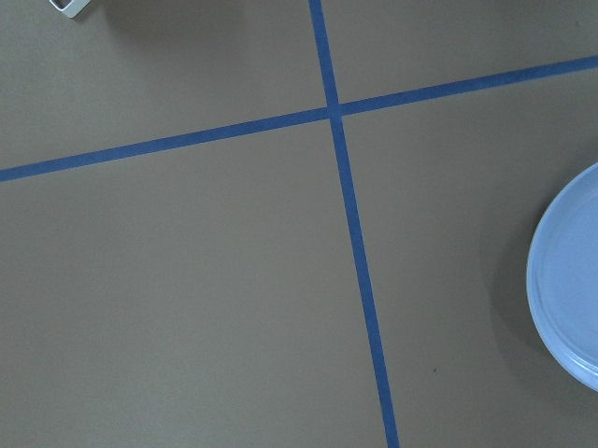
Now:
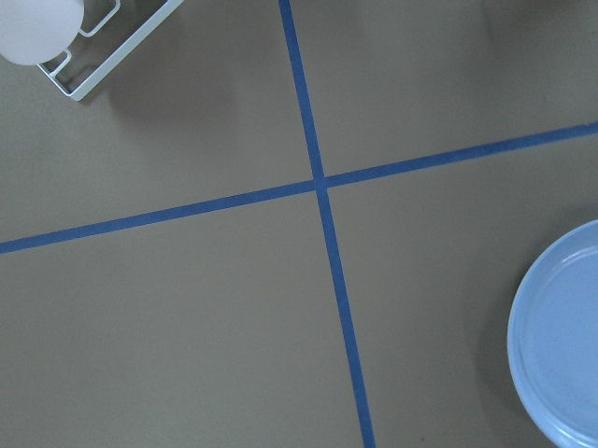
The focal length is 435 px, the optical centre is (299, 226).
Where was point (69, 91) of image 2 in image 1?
[62, 5]
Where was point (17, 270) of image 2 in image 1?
[12, 201]
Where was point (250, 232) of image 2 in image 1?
[260, 163]
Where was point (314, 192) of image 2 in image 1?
[328, 120]
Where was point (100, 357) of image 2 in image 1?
[104, 291]
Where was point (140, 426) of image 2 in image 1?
[147, 360]
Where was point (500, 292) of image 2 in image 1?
[519, 226]
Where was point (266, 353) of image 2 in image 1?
[277, 287]
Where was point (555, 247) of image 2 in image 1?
[580, 179]
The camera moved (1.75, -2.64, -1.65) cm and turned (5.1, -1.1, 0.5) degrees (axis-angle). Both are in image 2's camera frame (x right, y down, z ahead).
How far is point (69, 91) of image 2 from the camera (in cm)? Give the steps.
Match in image 1: (62, 5)
Lens distortion: small
With the camera's turn undone = (62, 5) rotated by (-5.1, 1.1, -0.5) degrees = (80, 56)
Parallax in y = 56 − 91 = -35 px
Pixels from centre = 56 − 226 = -170 px
Depth = (focal length × move down − pixels from centre × move ahead) / parallax = (435 × (-2.64) − (-170) × (-1.65)) / (-35) = (-1148.4 − 280.5) / (-35) = -1428.9 / (-35) = 40.8 cm
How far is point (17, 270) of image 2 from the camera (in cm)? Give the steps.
Match in image 1: (12, 201)
Lens distortion: small
With the camera's turn undone = (12, 201) rotated by (-5.1, 1.1, -0.5) degrees = (24, 242)
Parallax in y = 242 − 270 = -28 px
Pixels from centre = 242 − 226 = 16 px
Depth = (focal length × move down − pixels from centre × move ahead) / parallax = (435 × (-2.64) − 16 × (-1.65)) / (-28) = (-1148.4 − (-26.4)) / (-28) = -1122 / (-28) = 40.1 cm
